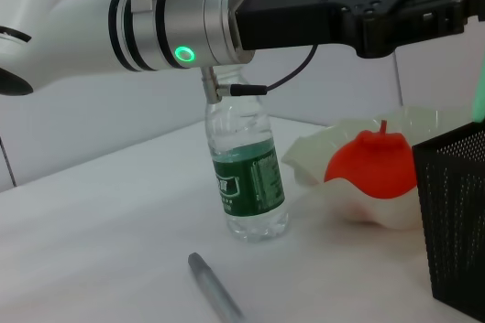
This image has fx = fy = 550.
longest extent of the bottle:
13.4 cm.
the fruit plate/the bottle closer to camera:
The bottle.
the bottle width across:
5.6 cm.
